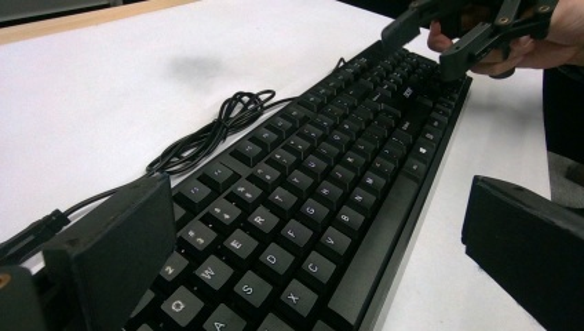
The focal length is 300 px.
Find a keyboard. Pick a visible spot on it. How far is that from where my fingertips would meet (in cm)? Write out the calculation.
Where the fingertips would meet: pixel (317, 185), depth ≈ 11.4 cm
Keyboard: pixel (299, 207), depth ≈ 18.0 cm
Forward = object depth − fingertip depth = 18.0 − 11.4 = 6.6 cm
Right of the fingertips ≈ -0.5 cm
Down from the fingertips ≈ 1.8 cm
Straight-line distance = √(forward² + right² + down²) = √(6.6² + (-0.5)² + 1.8²) = 6.9 cm
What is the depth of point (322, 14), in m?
0.487
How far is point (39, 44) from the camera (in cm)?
30.1
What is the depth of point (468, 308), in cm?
16.6
